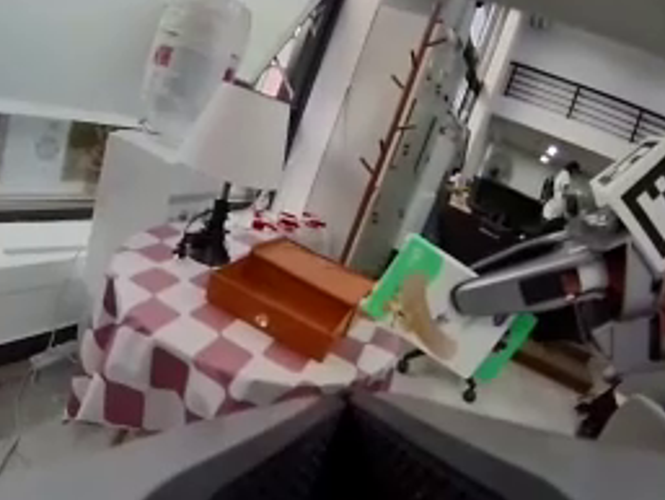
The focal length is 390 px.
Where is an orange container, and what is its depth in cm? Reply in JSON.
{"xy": [283, 288], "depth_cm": 74.2}
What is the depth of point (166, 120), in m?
1.078
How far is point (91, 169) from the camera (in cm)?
157.3
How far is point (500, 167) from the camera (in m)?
5.407
